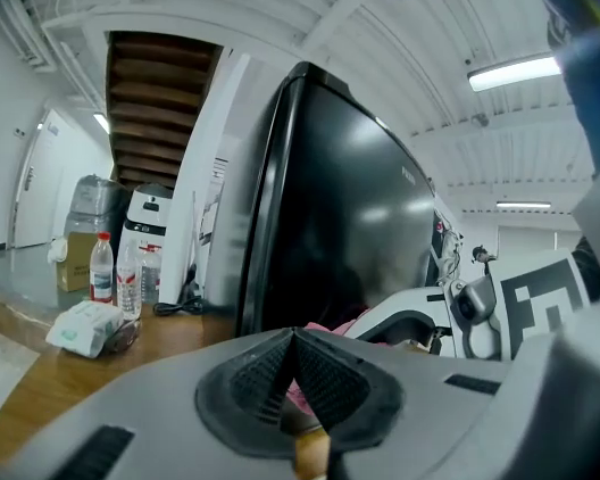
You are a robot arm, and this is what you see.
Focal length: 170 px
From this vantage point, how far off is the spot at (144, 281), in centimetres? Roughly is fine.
110 centimetres
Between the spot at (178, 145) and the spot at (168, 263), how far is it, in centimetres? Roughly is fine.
191 centimetres
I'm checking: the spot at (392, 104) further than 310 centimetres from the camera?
nope
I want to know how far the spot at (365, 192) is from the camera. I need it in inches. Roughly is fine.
8 inches
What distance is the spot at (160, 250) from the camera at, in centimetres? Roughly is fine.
124 centimetres
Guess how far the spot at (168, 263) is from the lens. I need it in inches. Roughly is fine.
38 inches
